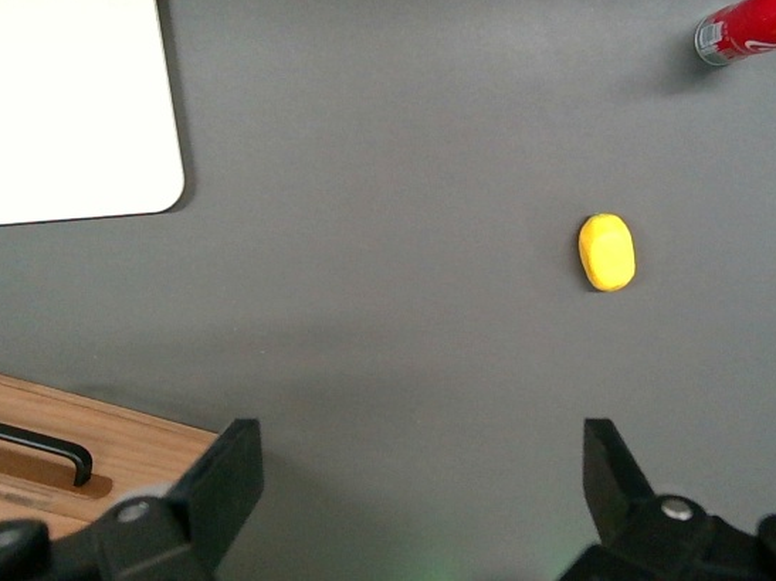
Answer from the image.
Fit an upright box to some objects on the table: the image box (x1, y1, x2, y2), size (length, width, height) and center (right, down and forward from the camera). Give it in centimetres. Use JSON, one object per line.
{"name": "yellow mango", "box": [579, 213, 636, 292], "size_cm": [7.6, 5.2, 4.4], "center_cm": [22.0, -4.0, 53.9]}

